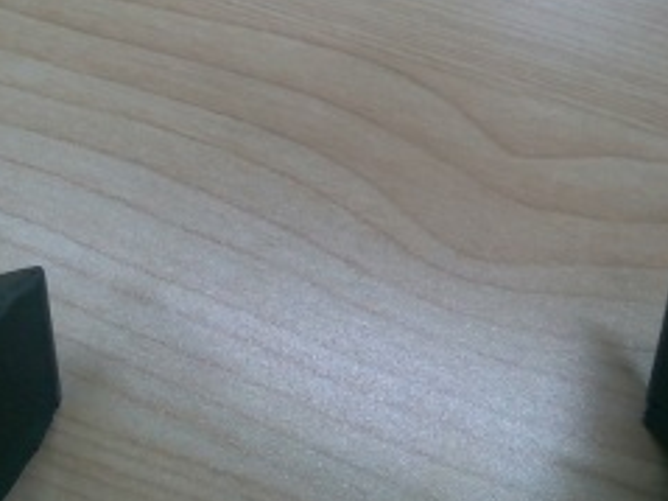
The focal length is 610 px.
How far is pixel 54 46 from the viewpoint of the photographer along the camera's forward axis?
12.7cm

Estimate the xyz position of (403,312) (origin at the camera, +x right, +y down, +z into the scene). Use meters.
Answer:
(0.012, 0.010, 0.104)

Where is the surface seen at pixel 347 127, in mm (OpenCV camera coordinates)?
(3, -24, 121)

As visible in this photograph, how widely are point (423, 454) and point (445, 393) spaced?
10 mm

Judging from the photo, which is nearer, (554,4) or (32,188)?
(32,188)

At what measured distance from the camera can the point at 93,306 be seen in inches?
3.99

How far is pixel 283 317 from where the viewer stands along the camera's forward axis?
10.2 cm

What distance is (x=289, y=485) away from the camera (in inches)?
3.56

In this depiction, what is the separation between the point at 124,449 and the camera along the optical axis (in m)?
0.091

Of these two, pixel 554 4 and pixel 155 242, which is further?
pixel 554 4

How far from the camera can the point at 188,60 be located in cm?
12.7

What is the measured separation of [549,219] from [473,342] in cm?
2.9

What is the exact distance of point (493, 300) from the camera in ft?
0.346

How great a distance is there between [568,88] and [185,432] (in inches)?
3.95

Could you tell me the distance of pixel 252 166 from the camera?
0.379ft

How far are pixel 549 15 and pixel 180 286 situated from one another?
3.92 inches

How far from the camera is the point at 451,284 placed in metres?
0.107

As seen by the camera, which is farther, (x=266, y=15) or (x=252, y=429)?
(x=266, y=15)

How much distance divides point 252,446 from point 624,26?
118mm

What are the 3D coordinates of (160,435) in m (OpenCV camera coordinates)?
(-0.027, 0.029, 0.092)

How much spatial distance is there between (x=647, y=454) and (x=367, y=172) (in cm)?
6.6
